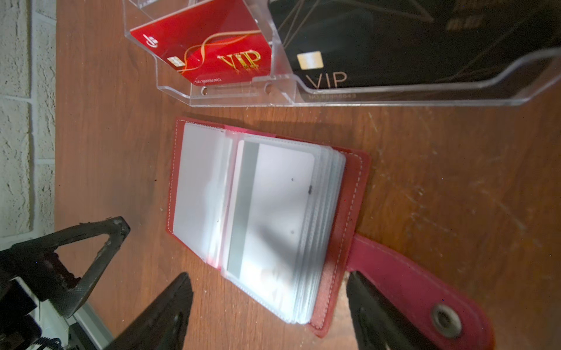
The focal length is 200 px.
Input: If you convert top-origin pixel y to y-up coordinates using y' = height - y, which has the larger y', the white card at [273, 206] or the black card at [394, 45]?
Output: the black card
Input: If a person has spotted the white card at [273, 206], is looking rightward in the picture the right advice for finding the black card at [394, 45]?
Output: yes
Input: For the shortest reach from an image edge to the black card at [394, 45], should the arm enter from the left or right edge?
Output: right
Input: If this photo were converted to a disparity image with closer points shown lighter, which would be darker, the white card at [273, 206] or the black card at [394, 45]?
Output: the white card
